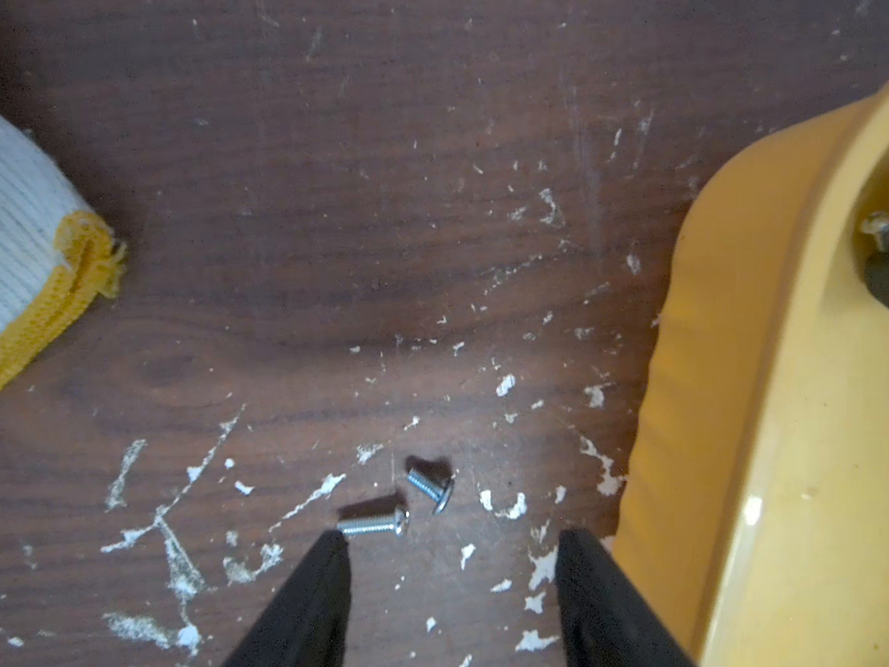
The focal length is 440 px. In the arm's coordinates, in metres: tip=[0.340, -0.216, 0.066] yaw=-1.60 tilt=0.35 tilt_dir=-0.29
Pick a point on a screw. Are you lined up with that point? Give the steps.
Screw: at (437, 490)
Where the gripper would land: (434, 440)
Offset right in the image ≈ 0.000 m
Offset up in the image ≈ -0.014 m
Image right, in the arm's axes = (cos(yaw), sin(yaw)) = (cos(-1.60), sin(-1.60)) = (-0.029, -1.000)
Image up, in the arm's axes = (-sin(yaw), cos(yaw)) = (1.000, -0.029)
Move = offset right × image right + offset up × image up = 0.000 × (-0.029, -1.000) + (-0.014) × (1.000, -0.029) = (-0.014, 0.000) m
Target = tip + move = (0.340, -0.216) + (-0.014, 0.000) = (0.326, -0.216) m
Distance to move = √((-0.014)² + 0.000²) = 0.014 m
Lined up (within 0.02 m)? 0.014 < 0.02, so yes
